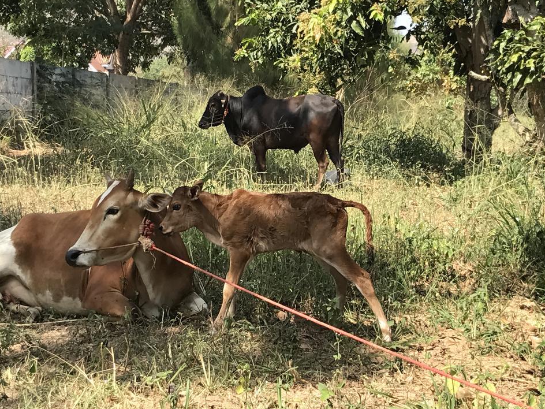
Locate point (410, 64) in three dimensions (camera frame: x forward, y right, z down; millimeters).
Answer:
(9387, 2014, -2031)

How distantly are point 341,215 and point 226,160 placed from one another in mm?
5368

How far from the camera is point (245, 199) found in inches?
163

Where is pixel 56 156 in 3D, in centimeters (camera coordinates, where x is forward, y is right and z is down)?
(943, -317, -71)

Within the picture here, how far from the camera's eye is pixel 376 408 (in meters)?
3.13

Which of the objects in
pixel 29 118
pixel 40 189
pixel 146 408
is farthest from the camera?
pixel 29 118

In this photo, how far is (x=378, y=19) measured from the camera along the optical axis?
7707 mm

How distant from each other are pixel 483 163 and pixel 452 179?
0.62 meters

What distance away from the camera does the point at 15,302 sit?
461cm

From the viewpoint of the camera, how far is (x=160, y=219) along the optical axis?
4.28m

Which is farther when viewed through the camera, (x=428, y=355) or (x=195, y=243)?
(x=195, y=243)

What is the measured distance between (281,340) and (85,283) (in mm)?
1464

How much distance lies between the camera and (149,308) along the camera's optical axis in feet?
14.2

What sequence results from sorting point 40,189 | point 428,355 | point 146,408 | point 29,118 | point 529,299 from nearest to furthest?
point 146,408, point 428,355, point 529,299, point 40,189, point 29,118

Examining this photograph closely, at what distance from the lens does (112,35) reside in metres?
20.4

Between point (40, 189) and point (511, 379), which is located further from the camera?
point (40, 189)

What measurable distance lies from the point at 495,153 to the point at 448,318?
14.1 feet

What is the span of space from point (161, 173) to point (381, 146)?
3.82 m

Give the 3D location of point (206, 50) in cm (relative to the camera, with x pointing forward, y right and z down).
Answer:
(1804, -184, -432)

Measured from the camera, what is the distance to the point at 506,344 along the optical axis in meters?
4.04

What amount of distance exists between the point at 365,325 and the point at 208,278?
50.6 inches

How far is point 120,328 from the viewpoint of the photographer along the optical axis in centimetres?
416

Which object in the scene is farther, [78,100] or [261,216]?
[78,100]
